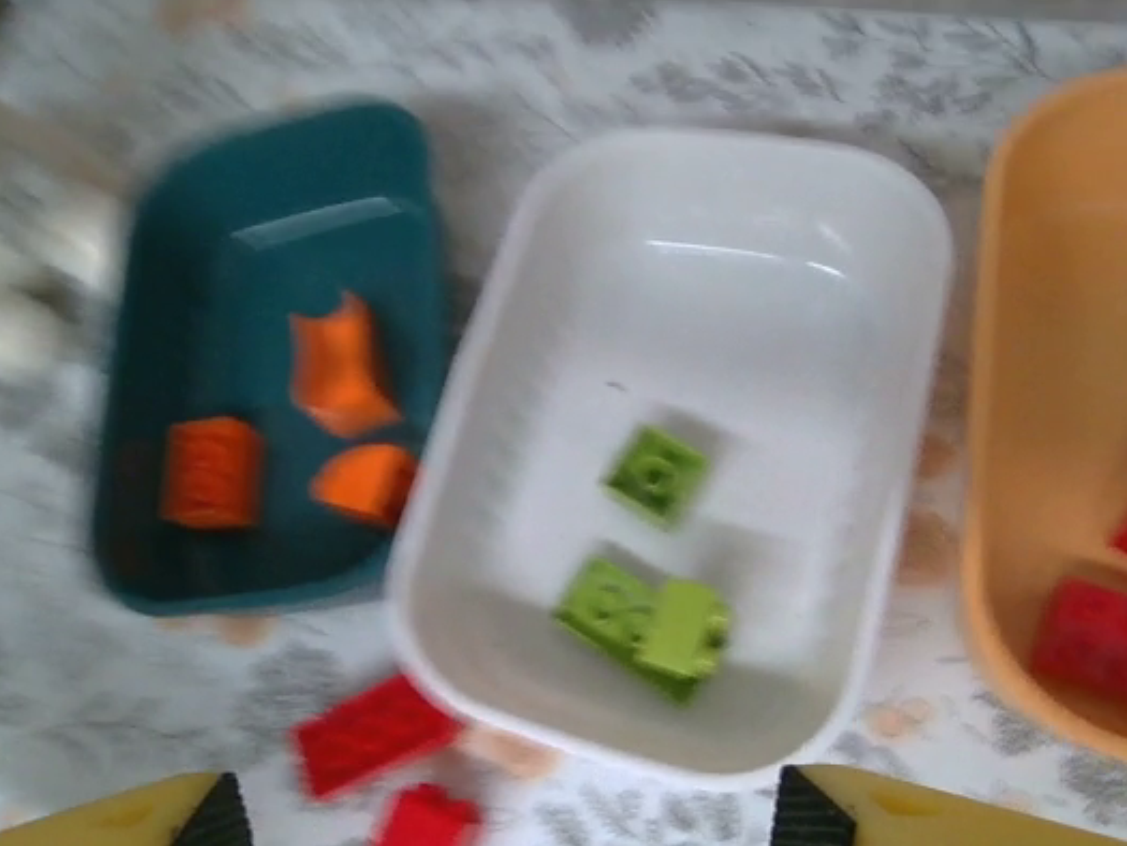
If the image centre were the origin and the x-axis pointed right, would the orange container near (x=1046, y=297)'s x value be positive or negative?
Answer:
positive
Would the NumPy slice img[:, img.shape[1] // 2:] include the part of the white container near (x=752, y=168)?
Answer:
yes
